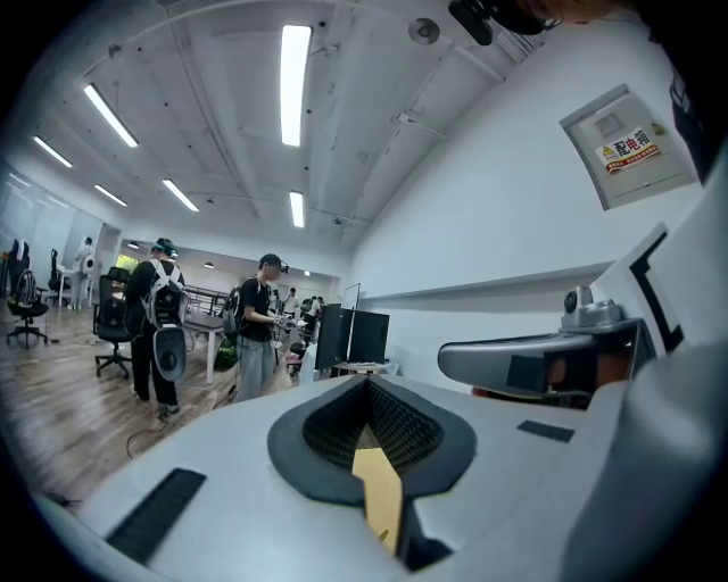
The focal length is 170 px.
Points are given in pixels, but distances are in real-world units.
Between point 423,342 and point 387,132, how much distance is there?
2.42 metres

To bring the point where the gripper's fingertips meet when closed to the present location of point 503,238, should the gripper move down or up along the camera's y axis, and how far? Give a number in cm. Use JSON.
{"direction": "up", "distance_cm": 33.6}

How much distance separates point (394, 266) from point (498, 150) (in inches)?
60.92

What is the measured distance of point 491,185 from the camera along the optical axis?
2.803ft

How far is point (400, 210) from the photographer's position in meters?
2.18

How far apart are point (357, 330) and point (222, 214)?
5147mm

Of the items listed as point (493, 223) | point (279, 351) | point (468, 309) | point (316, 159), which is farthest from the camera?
point (279, 351)

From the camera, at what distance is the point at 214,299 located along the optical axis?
3663 mm

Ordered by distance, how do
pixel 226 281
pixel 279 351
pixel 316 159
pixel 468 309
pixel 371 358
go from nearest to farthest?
pixel 468 309 → pixel 371 358 → pixel 316 159 → pixel 279 351 → pixel 226 281

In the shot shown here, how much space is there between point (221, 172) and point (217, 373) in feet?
12.44

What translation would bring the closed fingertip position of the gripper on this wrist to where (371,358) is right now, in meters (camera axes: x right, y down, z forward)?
(0.051, 0.599, 1.435)

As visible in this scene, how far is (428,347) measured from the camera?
1442 mm

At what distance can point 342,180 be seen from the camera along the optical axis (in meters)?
2.59

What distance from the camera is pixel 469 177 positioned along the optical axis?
1051mm

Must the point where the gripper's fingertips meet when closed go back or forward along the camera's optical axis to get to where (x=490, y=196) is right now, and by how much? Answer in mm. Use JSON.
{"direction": "forward", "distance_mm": 756}

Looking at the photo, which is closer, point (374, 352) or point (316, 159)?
point (374, 352)

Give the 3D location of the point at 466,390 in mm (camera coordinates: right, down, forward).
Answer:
(679, 677, 952)

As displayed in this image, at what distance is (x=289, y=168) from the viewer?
98.74 inches

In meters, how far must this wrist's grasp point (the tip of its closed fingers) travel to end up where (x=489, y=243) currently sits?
1.09

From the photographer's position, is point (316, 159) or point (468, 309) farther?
point (316, 159)

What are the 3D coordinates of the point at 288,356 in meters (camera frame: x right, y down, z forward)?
(-1.600, 1.401, 3.277)

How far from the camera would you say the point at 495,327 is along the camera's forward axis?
88.2 cm

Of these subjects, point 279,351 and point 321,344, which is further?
point 279,351

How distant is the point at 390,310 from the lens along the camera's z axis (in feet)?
7.53

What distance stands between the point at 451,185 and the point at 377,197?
1.69 meters

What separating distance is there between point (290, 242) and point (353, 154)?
3.08 metres

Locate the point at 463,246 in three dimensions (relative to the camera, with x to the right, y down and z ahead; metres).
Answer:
(0.675, -0.298, 1.068)
